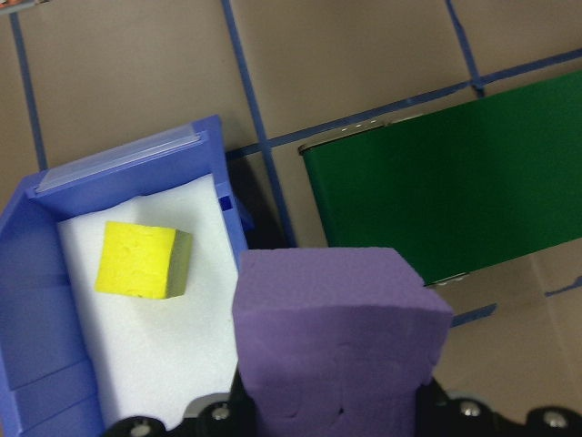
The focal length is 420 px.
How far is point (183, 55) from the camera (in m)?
0.478
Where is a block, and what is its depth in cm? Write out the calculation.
Pixel: (342, 337)
Edge pixels: (236, 342), (444, 342)
Size in pixels = 444 - 236 = 208 px
True size ≈ 5.8 cm
Depth = focal length · true size / size in pixels = 420 · 5.8 / 208 = 11.7 cm
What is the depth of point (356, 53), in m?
0.473
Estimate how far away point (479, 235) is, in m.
0.378
